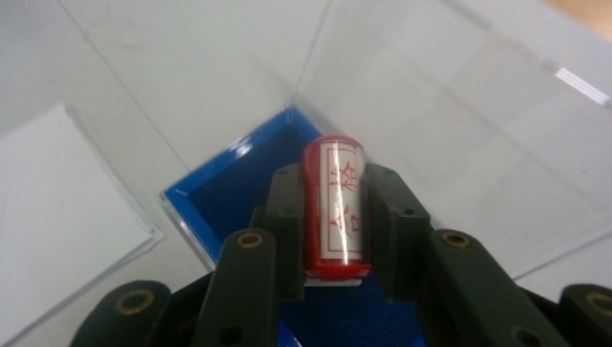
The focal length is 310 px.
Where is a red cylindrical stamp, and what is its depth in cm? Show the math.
Pixel: (337, 245)
Endpoints: (335, 136), (337, 279)
Span in pixels = √((337 - 335)² + (279 - 136)²) = 143 px
Physical span ≈ 4.2 cm
Distance from the camera = focal length · physical span / span in pixels = 310 · 4.2 / 143 = 9.1 cm
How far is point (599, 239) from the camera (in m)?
0.168
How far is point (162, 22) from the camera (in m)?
0.226
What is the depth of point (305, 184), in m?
0.095
